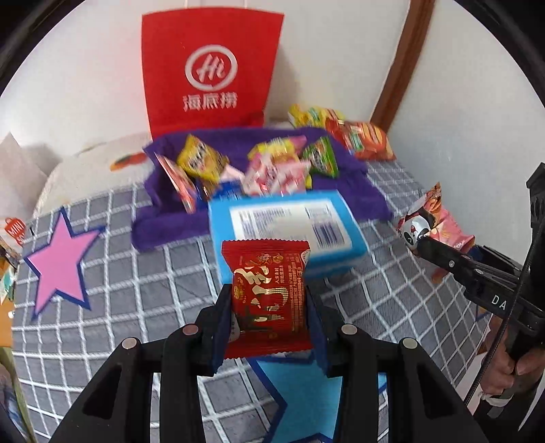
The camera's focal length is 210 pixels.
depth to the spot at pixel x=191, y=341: 3 in
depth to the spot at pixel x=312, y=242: 8 in
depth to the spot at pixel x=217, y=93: 11 in
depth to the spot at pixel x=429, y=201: 5 in
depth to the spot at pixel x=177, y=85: 10 in
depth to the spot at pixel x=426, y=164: 20 in
